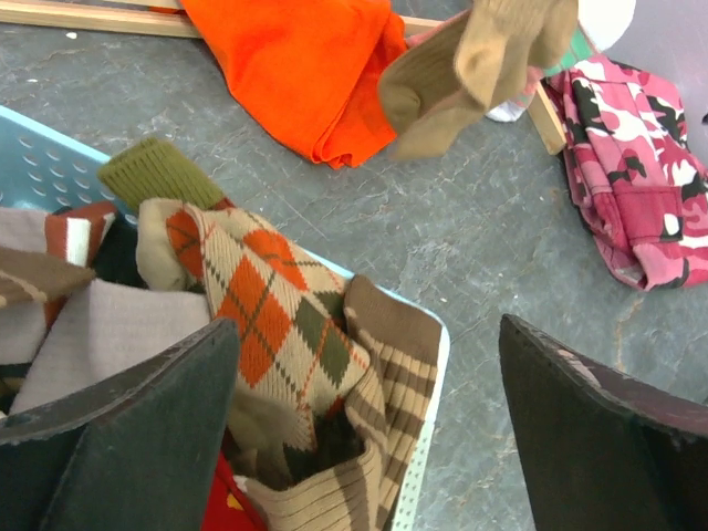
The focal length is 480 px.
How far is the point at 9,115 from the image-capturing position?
0.831ft

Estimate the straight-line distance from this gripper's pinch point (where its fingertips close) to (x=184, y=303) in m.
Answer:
0.10

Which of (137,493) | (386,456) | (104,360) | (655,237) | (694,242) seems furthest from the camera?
(694,242)

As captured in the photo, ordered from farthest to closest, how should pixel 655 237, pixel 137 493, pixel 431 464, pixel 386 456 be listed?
pixel 655 237 > pixel 431 464 > pixel 386 456 > pixel 137 493

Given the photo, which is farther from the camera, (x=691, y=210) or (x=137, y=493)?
(x=691, y=210)

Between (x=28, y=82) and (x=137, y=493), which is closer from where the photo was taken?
(x=137, y=493)

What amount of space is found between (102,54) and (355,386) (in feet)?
1.12

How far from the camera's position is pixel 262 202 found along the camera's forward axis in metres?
0.38

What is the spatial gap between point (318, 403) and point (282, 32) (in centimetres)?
32.6

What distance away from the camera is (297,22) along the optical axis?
0.42 meters

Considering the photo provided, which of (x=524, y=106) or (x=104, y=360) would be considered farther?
(x=524, y=106)

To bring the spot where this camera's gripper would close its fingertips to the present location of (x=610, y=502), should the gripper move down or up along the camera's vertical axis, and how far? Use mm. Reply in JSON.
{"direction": "down", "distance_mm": 21}

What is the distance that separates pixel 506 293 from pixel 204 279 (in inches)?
11.78

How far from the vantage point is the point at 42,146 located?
0.866 feet

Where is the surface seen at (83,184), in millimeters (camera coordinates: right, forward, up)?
(-157, 283, 47)

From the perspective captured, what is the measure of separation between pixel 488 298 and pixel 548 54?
20.3 cm

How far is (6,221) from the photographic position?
243 millimetres

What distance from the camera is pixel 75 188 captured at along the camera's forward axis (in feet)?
0.95

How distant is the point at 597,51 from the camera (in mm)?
383

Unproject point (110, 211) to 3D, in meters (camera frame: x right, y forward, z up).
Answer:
(-0.132, 0.264, 0.029)

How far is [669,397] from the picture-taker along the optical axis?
0.08 m

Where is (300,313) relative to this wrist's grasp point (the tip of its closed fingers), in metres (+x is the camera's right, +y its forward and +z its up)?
(-0.029, 0.070, -0.003)

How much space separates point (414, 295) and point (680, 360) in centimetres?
31.4

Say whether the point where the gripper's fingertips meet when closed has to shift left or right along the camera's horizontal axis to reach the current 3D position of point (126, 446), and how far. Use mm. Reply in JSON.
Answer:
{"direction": "left", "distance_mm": 43}

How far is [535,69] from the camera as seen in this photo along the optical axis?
36.8 centimetres

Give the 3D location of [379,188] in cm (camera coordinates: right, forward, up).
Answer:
(2.4, 43.2, 6.9)

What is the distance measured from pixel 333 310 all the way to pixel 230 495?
0.11 meters
